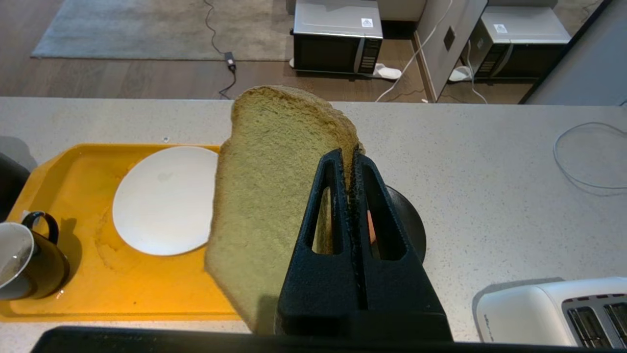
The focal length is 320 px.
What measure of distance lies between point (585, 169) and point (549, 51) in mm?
1612

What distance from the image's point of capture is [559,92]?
38.45 inches

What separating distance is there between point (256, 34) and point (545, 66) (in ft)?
5.93

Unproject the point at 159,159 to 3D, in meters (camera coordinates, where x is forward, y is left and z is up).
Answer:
(0.558, 0.280, 0.031)

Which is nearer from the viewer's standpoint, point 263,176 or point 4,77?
point 263,176

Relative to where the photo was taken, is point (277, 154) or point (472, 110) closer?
point (277, 154)

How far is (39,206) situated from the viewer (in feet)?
1.65

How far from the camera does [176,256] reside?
49.2cm

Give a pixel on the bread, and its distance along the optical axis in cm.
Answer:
(275,195), 15.2 cm

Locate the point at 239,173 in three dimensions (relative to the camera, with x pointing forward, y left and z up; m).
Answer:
(0.165, 0.041, 0.002)

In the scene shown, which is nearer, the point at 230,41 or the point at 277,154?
the point at 277,154

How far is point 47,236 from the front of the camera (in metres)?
0.48

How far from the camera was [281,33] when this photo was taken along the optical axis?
2.07m

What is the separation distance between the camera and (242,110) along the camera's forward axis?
154 millimetres

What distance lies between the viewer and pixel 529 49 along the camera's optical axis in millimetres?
1815

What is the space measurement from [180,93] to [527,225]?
173.3 cm

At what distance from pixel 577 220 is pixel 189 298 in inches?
26.89

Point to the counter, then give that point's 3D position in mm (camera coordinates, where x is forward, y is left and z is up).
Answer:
(465, 162), at (623, -291, 30)

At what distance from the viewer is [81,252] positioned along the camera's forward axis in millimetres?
485
